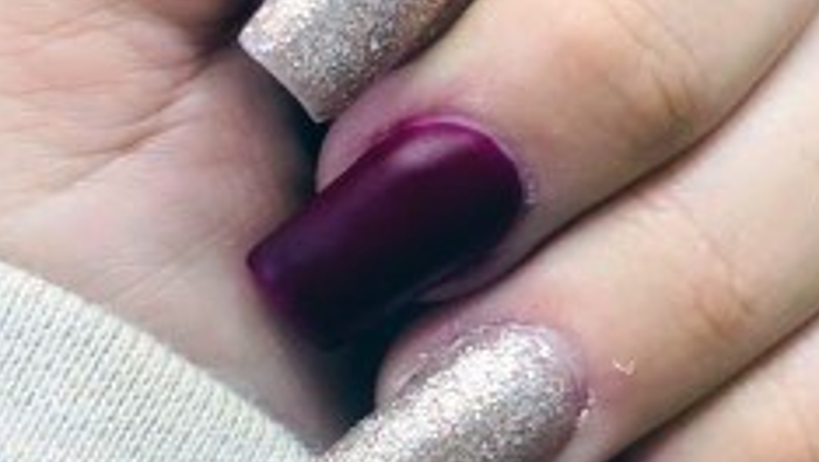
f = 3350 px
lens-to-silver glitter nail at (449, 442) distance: 26.6 cm.
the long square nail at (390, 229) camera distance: 26.5 cm.
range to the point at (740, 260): 27.6 cm.
